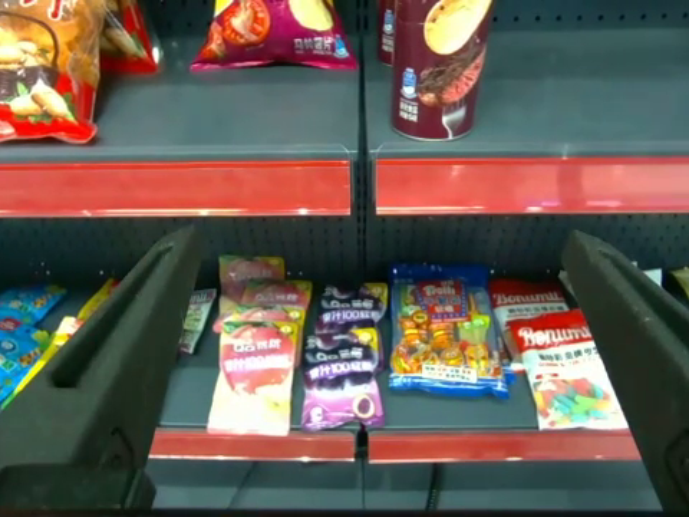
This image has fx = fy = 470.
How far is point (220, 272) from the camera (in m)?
0.802
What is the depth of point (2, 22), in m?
0.365
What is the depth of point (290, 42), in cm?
45.1
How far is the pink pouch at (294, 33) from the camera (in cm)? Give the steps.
True size ~ 13.5 cm
Edge pixels: (208, 35), (343, 33)
Size in the image = sqrt((343 - 208)**2 + (35 - 33)**2) = 135 px
Depth = focal length * true size / size in the image = 470 * 13.5 / 135 = 47.0 cm
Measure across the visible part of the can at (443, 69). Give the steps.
True size ~ 6.1 cm
Edge pixels: (394, 67), (481, 71)
Size in the image = sqrt((481 - 394)**2 + (71 - 67)**2) = 87 px
